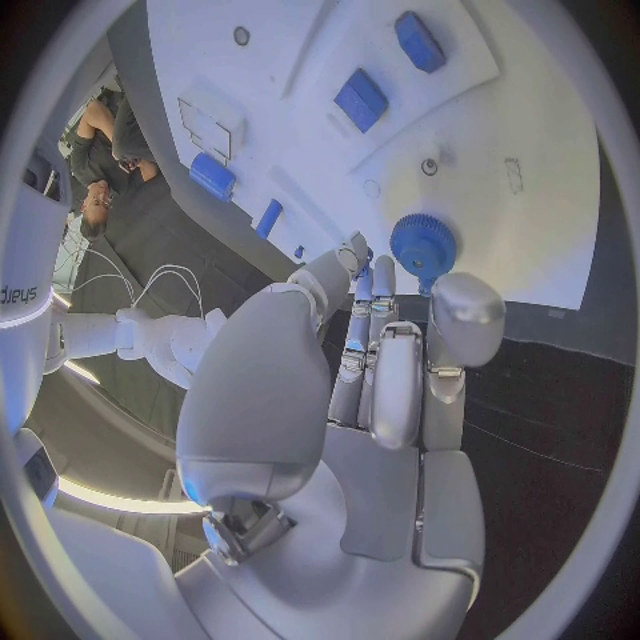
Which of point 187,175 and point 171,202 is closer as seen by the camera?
point 187,175

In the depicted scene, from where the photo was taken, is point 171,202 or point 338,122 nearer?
point 338,122

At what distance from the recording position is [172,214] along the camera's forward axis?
0.84m

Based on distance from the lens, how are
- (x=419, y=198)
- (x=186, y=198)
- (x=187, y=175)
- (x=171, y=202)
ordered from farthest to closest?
(x=171, y=202)
(x=186, y=198)
(x=187, y=175)
(x=419, y=198)

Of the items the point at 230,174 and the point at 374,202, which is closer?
the point at 374,202

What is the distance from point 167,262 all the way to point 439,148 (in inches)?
51.67

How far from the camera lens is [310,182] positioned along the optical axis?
15.7 cm

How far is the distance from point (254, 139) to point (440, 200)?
0.559 feet

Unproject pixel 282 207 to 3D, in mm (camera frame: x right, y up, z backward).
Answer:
(-50, 110, -198)

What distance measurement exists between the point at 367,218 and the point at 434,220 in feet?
0.21

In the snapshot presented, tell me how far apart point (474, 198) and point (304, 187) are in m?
0.15

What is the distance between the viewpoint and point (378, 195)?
0.432 feet

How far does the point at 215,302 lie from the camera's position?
1.05 m

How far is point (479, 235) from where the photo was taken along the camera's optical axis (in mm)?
102

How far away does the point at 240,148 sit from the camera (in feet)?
0.50

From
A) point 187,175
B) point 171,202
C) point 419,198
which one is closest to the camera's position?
point 419,198

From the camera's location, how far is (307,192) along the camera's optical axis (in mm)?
172

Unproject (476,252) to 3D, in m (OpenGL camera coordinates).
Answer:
(0.126, 0.046, -0.115)

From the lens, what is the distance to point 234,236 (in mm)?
493

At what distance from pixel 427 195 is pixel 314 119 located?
0.09 metres

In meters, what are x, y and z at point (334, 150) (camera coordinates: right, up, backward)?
(0.007, 0.102, -0.112)

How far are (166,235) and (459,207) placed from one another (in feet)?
4.47

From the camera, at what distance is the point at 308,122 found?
9.9 cm
